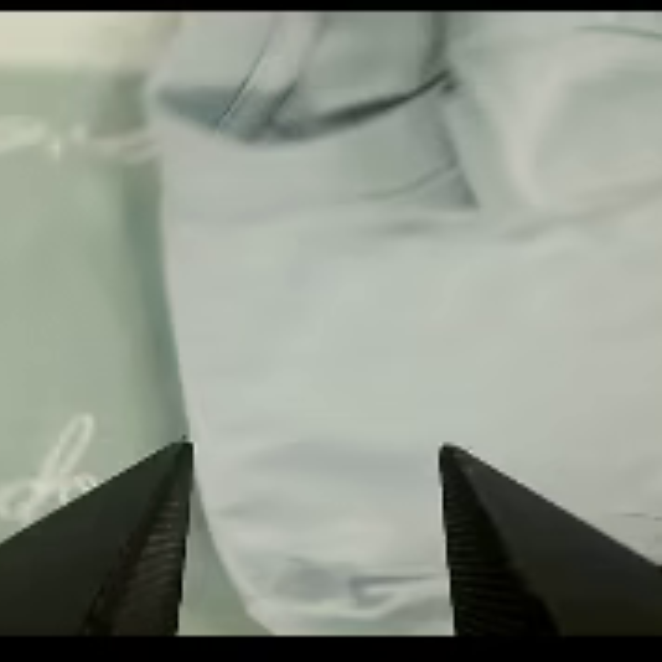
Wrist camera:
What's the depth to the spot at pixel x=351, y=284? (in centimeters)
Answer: 26.3 centimeters
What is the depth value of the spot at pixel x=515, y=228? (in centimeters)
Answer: 26.6 centimeters
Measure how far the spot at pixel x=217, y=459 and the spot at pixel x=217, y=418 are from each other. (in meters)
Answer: 0.017 meters
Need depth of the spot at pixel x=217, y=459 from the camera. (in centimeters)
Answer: 29.0 centimeters
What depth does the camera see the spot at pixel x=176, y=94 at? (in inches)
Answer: 8.6 inches
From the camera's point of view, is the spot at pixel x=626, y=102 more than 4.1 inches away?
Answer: yes
